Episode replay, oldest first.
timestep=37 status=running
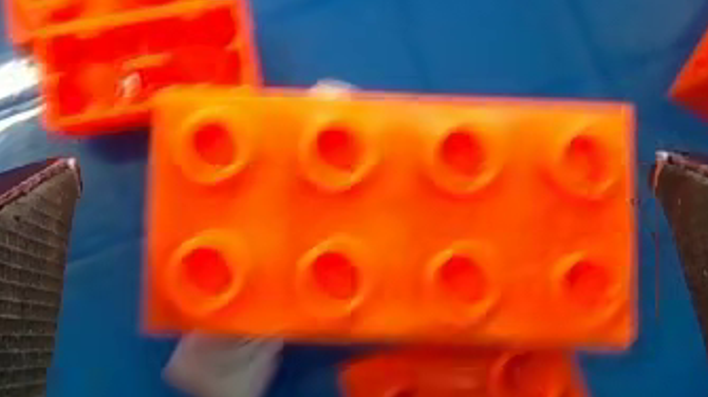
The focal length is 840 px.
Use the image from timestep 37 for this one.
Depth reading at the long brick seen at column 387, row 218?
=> approx. 10.3 cm
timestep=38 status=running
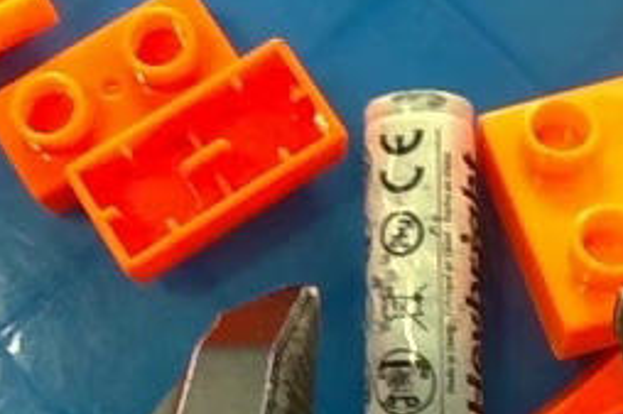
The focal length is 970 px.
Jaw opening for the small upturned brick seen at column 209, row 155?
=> approx. 1.7 cm
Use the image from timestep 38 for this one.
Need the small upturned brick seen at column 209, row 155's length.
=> approx. 3.2 cm
